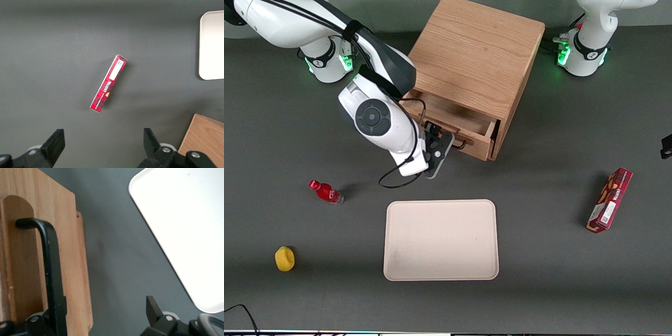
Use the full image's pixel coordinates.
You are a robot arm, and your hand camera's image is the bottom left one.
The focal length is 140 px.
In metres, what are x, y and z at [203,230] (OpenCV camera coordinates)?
(0.212, -0.052, 0.315)

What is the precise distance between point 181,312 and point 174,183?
32.1cm

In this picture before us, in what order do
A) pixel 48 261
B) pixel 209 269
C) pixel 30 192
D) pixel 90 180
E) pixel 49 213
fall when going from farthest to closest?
pixel 90 180 → pixel 209 269 → pixel 49 213 → pixel 30 192 → pixel 48 261

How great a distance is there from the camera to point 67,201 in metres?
0.225

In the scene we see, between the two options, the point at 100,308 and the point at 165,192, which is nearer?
the point at 165,192

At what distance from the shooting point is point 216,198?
0.999 feet

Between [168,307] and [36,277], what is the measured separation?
0.326 metres

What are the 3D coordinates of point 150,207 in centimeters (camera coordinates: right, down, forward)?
(9.4, -11.4, 34.2)

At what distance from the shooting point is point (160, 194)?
33.4 centimetres

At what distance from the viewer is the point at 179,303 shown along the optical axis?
0.339 metres

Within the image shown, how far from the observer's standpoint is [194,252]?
0.323m

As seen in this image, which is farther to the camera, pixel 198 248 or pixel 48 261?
pixel 198 248

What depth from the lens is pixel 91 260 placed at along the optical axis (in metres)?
0.394

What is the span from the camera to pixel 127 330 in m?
0.378

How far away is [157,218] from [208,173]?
0.474ft

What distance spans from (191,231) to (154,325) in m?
0.300

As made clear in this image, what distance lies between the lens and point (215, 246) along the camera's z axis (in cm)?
31.1
